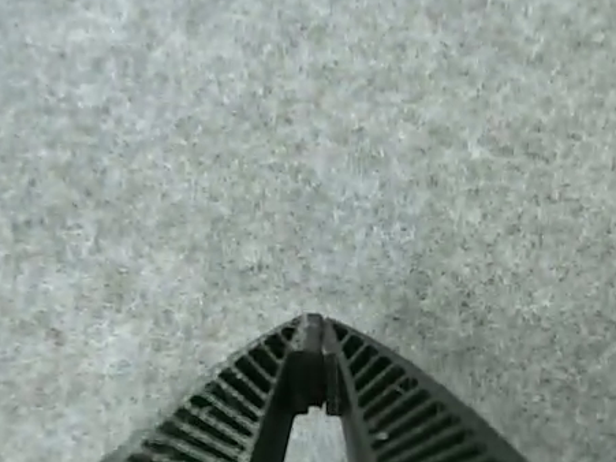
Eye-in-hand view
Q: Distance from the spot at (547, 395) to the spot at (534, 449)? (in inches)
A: 0.5 inches.
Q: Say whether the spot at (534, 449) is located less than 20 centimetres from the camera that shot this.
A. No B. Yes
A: B
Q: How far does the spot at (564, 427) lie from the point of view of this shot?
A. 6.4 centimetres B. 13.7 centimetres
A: B
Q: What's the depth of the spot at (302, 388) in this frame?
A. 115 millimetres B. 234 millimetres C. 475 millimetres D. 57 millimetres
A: A
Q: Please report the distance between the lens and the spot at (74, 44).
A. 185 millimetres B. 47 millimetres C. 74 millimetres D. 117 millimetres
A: A
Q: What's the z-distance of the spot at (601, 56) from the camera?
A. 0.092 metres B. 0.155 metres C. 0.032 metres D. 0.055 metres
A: B
